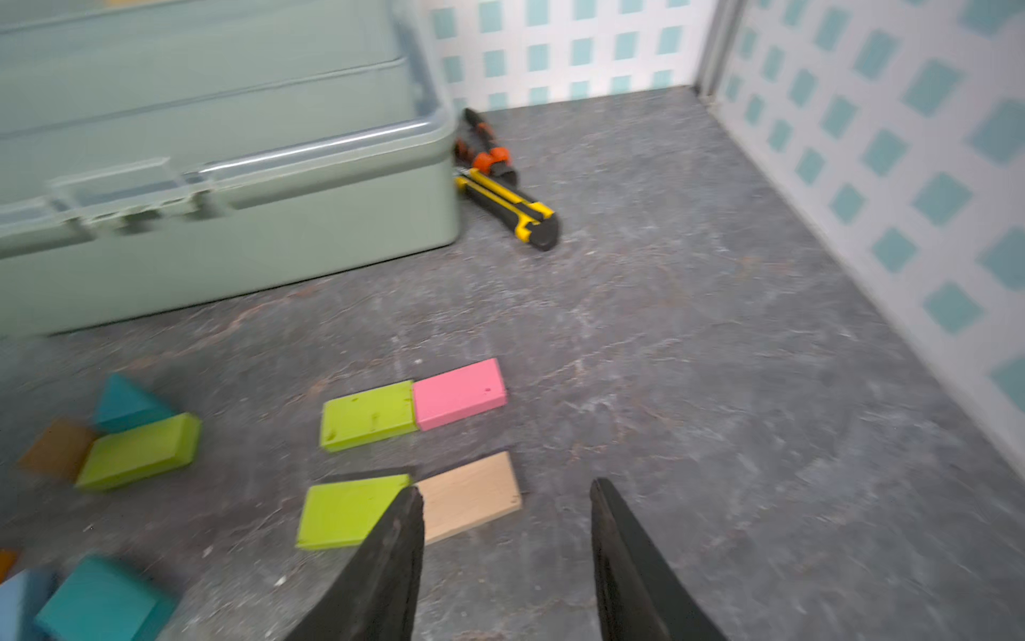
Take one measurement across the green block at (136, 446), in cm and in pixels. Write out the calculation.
Actual size: about 3.4 cm
Opposite edges: (131, 429), (145, 477)
Size in pixels = sqrt((145 - 131)^2 + (477 - 429)^2) = 50 px
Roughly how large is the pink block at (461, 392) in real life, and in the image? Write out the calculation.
Actual size: about 6.0 cm
Opposite edges: (415, 408), (502, 380)
Size in pixels = sqrt((502 - 415)^2 + (408 - 380)^2) = 91 px
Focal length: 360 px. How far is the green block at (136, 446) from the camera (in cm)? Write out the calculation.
Distance from the camera = focal length * actual size / size in pixels = 360 * 3.4 / 50 = 24.5 cm
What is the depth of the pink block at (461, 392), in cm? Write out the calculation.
Distance from the camera = focal length * actual size / size in pixels = 360 * 6.0 / 91 = 23.7 cm
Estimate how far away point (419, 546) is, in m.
0.094
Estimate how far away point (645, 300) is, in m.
0.291
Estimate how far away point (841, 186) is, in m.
0.354
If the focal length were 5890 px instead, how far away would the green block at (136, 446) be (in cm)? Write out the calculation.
Distance from the camera = focal length * actual size / size in pixels = 5890 * 3.4 / 50 = 400.5 cm
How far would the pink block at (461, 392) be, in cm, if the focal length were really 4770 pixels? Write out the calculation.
Distance from the camera = focal length * actual size / size in pixels = 4770 * 6.0 / 91 = 314.5 cm
